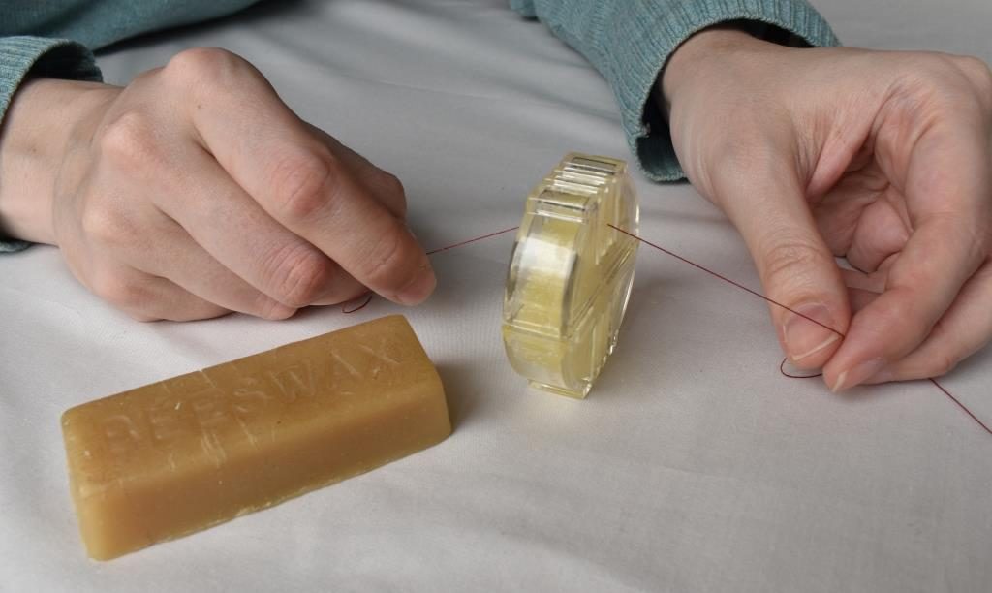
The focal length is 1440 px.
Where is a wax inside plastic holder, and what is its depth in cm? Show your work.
Location: (571, 273)
Opposite edges: (548, 390), (594, 157)
Span in pixels = sqrt((594 - 548)^2 + (390 - 157)^2) = 237 px
True span: about 4.6 cm
Distance from the camera = focal length * true span / span in pixels = 1440 * 4.6 / 237 = 27.9 cm
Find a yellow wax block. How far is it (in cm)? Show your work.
Location: (249, 434)
Opposite edges: (74, 491), (437, 372)
Span in pixels = sqrt((437 - 74)^2 + (491 - 372)^2) = 382 px
True span: about 7.1 cm
Distance from the camera = focal length * true span / span in pixels = 1440 * 7.1 / 382 = 26.8 cm
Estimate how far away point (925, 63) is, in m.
0.30
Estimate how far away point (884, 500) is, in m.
0.27
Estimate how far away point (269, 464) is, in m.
0.27
